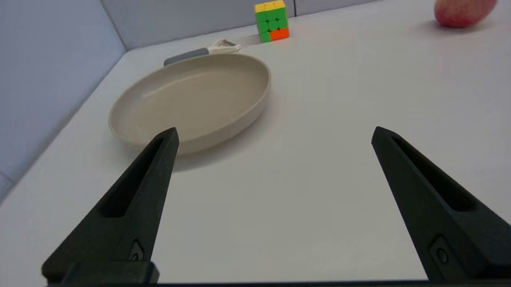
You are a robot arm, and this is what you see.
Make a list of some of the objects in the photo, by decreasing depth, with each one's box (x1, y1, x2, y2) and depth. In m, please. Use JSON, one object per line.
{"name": "rubik's cube", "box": [255, 0, 289, 43], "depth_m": 0.478}
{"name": "beige oval plate", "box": [109, 54, 271, 155], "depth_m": 0.363}

